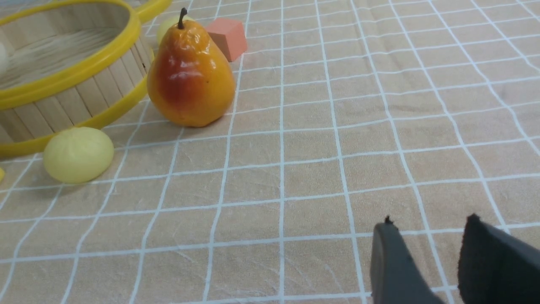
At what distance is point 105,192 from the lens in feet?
1.062

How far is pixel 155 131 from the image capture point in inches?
14.83

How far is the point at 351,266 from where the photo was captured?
0.796 feet

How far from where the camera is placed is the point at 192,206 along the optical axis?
29.8cm

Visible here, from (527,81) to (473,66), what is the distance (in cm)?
5.0

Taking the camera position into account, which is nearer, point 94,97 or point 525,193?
point 525,193

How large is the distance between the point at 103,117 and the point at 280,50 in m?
0.211

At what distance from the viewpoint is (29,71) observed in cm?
43.6

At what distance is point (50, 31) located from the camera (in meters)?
0.490

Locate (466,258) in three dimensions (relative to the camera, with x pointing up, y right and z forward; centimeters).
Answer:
(-2.7, 5.1, 10.5)

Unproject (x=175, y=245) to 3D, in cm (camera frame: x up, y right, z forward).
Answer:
(-6.2, -7.3, 27.3)

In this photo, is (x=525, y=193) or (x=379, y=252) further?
(x=525, y=193)

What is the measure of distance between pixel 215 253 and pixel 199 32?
0.187 meters

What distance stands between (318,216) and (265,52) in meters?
0.255

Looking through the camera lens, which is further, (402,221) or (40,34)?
(40,34)

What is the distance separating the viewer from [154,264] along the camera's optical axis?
264mm

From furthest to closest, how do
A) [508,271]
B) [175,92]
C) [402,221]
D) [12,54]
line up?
[12,54], [175,92], [402,221], [508,271]

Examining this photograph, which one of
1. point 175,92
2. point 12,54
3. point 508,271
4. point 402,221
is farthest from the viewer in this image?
point 12,54

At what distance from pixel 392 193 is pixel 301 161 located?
0.077m

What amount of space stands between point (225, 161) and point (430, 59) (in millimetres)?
239

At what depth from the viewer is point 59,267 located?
0.274 meters

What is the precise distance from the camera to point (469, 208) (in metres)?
0.261

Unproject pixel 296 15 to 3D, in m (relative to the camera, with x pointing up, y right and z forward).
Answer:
(0.192, 0.024, 0.514)
